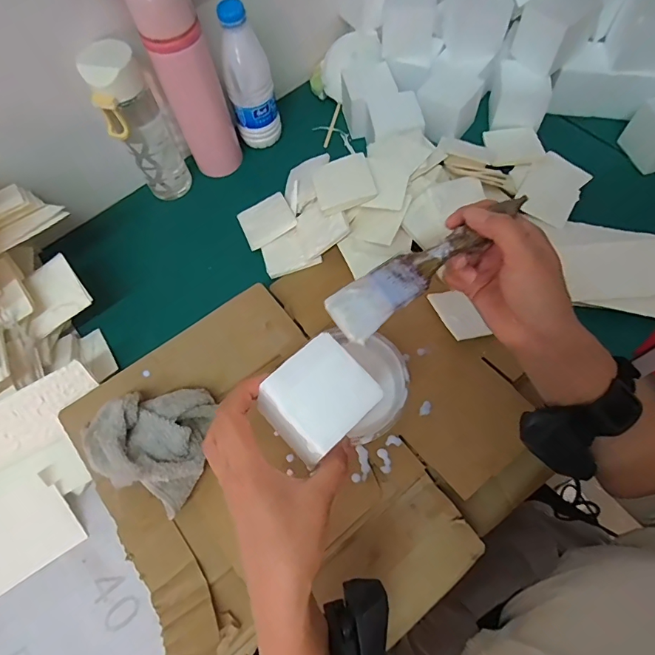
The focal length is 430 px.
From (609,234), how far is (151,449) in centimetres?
55.7

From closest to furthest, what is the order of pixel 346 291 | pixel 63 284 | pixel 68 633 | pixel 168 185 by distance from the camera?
pixel 346 291 → pixel 68 633 → pixel 63 284 → pixel 168 185

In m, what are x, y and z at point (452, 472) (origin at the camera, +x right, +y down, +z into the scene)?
(0.120, 0.140, 0.418)

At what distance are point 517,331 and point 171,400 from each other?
323 millimetres

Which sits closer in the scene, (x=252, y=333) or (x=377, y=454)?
(x=377, y=454)

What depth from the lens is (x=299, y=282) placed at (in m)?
0.539

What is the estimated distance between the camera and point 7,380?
42.8cm

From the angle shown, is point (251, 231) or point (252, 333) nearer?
point (252, 333)

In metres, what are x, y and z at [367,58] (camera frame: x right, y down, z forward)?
(0.056, -0.380, 0.610)

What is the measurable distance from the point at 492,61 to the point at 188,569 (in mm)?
720

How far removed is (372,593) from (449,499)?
0.404 feet

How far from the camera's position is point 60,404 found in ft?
1.464

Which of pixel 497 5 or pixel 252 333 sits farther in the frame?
pixel 497 5

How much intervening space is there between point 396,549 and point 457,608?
120 millimetres

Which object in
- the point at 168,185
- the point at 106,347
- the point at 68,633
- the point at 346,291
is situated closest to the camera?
the point at 346,291

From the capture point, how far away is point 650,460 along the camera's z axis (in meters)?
0.346

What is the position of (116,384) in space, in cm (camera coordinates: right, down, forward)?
(-22.3, 6.0, 45.8)

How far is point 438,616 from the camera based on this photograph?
1.450 feet

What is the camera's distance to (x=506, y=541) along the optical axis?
19.42 inches

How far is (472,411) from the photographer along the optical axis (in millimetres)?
436

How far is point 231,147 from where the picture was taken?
60.4cm

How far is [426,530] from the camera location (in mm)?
389
